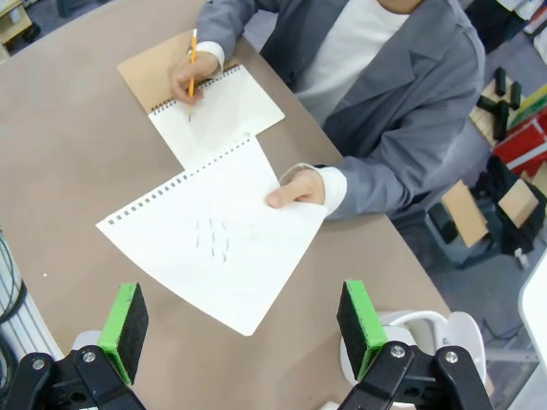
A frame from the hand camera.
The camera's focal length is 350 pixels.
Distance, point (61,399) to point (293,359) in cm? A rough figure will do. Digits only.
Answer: 48
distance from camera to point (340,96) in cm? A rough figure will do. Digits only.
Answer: 63
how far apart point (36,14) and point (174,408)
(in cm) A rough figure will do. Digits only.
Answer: 229
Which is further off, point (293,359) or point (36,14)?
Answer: point (36,14)
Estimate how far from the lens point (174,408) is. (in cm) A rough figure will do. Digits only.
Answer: 46
